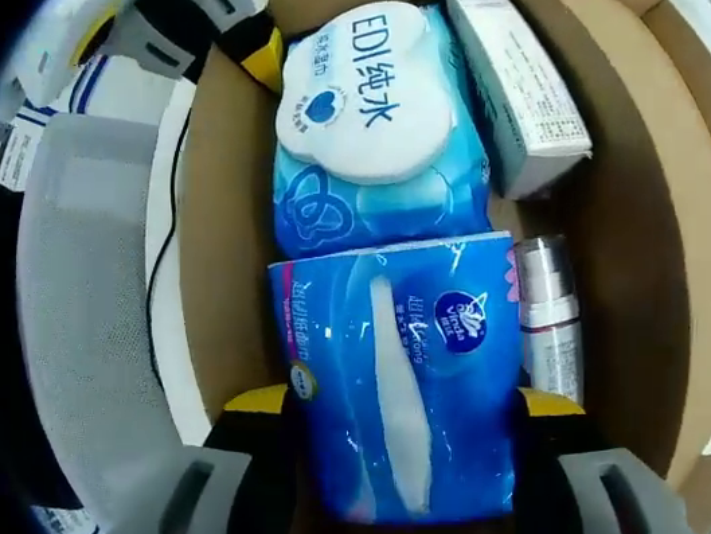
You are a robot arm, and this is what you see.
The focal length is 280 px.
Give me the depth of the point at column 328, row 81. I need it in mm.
100 millimeters
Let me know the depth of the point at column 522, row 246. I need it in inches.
4.3 inches
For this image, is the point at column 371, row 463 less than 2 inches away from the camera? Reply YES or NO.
NO
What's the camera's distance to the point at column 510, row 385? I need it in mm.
80 millimeters
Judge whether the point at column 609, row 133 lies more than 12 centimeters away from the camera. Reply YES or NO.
NO
